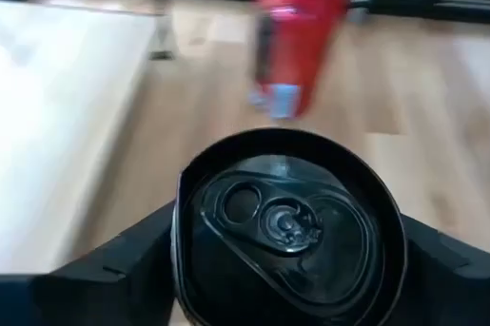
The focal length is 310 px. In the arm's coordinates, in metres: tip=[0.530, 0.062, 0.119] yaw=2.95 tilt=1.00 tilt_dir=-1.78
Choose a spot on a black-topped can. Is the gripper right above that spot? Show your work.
Black-topped can: at (287, 225)
Going straight down, the gripper lands at: (270, 211)
Error right in the picture ≈ 0.000 m
Error up in the picture ≈ -0.017 m
Picture right, in the arm's axes = (cos(yaw), sin(yaw)) = (cos(2.95), sin(2.95)) = (-0.982, 0.190)
Picture up, in the arm's axes = (-sin(yaw), cos(yaw)) = (-0.190, -0.982)
Move = error right × picture right + error up × picture up = 0.000 × (-0.982, 0.190) + (-0.017) × (-0.190, -0.982) = (0.003, 0.017) m
New position = tip + move = (0.530, 0.062) + (0.003, 0.017) = (0.533, 0.079) m
Distance to move = √(0.003² + 0.017²) = 0.017 m
Lined up (within 0.02 m)? 0.017 < 0.02, so yes
